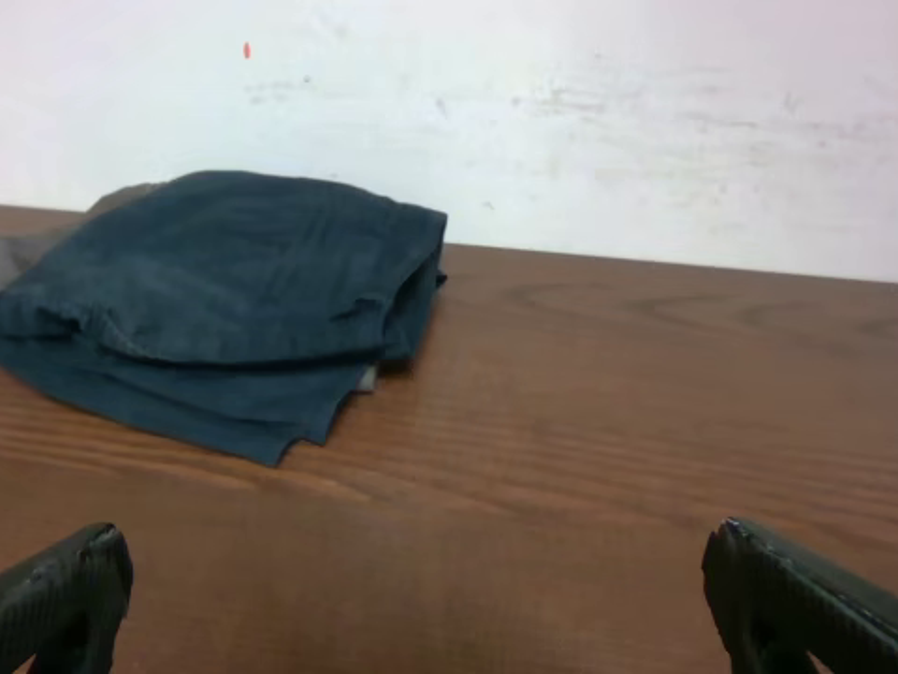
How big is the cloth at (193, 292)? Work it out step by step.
Physical size ≈ 24.2 cm
Edges: (49, 253), (413, 354)
Size in the image = sqrt((413 - 49)^2 + (354 - 253)^2) = 378 px
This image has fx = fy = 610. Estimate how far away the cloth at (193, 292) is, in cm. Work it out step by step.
Depth = focal length * physical size / size in the image = 610 * 24.2 / 378 = 39.1 cm
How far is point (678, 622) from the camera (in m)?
0.27
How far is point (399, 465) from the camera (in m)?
0.34
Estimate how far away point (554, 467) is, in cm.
34.5
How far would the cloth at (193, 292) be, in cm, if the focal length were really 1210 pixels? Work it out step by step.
Depth = focal length * physical size / size in the image = 1210 * 24.2 / 378 = 77.5 cm
